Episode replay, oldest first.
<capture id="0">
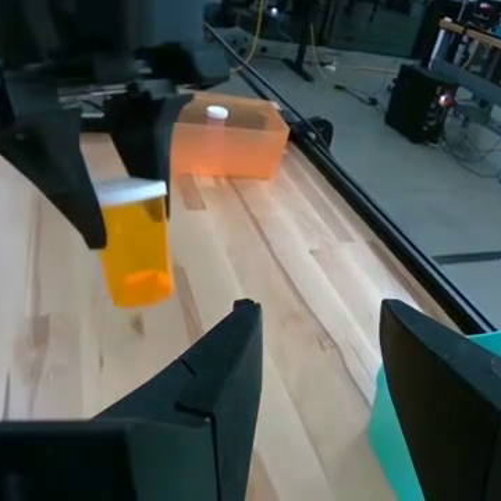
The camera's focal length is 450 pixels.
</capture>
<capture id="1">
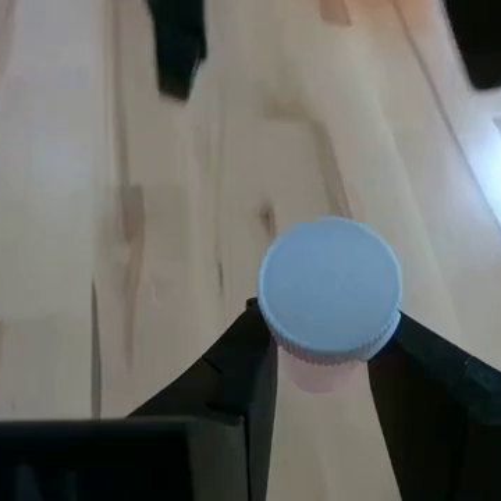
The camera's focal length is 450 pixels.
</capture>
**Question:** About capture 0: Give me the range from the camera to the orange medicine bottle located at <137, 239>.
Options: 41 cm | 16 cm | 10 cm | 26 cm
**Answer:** 26 cm

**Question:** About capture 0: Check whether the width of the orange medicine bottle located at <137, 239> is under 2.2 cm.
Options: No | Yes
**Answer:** No

